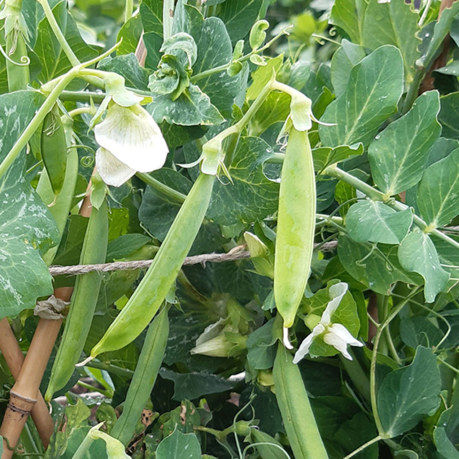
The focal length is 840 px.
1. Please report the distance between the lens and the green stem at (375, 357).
~38.8 cm
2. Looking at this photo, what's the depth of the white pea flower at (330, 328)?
~34.4 cm
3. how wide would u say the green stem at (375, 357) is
~0.2 cm
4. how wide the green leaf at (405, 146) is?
~2.3 cm
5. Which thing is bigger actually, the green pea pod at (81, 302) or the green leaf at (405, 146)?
the green pea pod
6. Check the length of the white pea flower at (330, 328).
~3.8 cm
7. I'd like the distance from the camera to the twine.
~35.6 cm
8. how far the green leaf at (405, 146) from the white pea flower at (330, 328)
~8.6 cm
